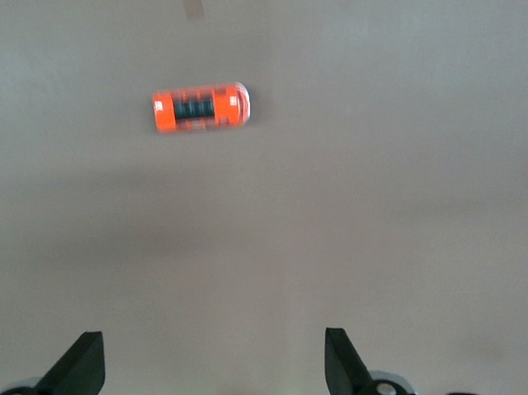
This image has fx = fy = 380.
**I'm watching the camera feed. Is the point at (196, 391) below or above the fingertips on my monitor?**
The point at (196, 391) appears below the fingertips in the image.

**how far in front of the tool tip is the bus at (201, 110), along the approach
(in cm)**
It's 31.3 centimetres.

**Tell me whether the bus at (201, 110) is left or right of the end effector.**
Left, I think.

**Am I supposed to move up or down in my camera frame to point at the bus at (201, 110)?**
Looks like up.

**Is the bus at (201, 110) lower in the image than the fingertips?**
No.

